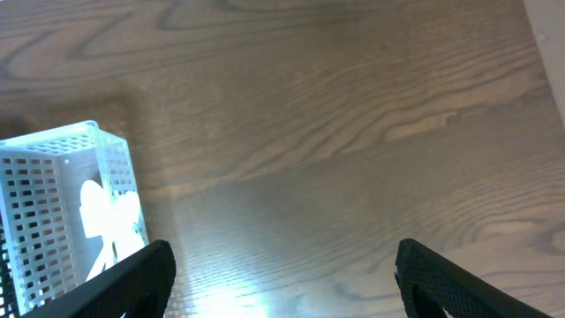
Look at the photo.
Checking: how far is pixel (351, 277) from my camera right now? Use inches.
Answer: Roughly 16.3 inches from the viewpoint.
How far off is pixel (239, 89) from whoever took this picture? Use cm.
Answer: I'd estimate 42.8 centimetres.
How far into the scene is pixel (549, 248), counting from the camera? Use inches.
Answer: Looks like 16.6 inches.
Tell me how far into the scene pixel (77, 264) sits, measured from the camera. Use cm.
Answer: 40.2 centimetres.
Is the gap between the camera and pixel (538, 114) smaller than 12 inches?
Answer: No
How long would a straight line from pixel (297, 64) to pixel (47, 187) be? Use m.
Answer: About 0.390 metres.
